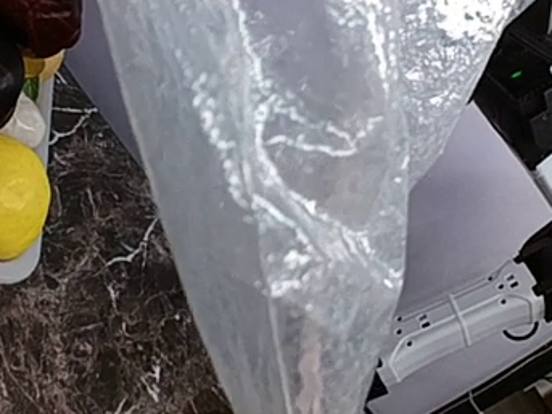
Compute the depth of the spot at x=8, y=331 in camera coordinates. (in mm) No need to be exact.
399 mm

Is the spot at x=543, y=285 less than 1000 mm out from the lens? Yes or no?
yes

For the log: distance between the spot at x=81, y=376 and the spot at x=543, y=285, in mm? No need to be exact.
453 mm

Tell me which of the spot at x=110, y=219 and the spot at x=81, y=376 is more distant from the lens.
the spot at x=110, y=219

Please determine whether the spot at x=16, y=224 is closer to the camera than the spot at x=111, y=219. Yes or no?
yes

